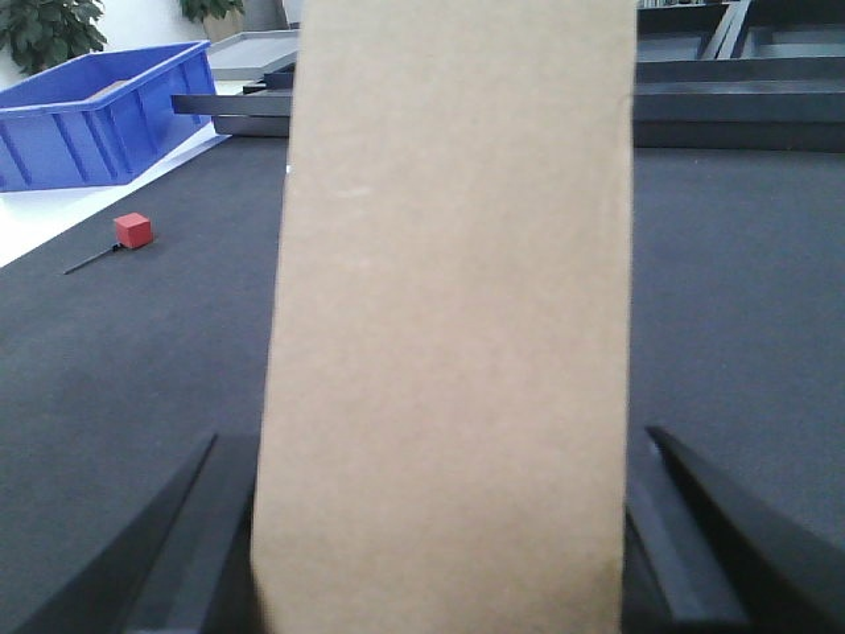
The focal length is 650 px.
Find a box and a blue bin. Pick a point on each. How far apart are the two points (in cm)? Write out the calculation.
Box: at (449, 317), depth ≈ 8.7 cm
Blue bin: at (99, 112), depth ≈ 117.9 cm
Difference across the image ≈ 66.5 cm
Depth difference = 117.9 − 8.7 = 109.2 cm
Straight-line distance = √(difference across the image² + depth difference²) = √(66.5² + 109.2²) = 127.9 cm
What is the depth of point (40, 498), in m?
0.54
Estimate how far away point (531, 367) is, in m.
0.09
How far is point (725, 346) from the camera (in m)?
0.58
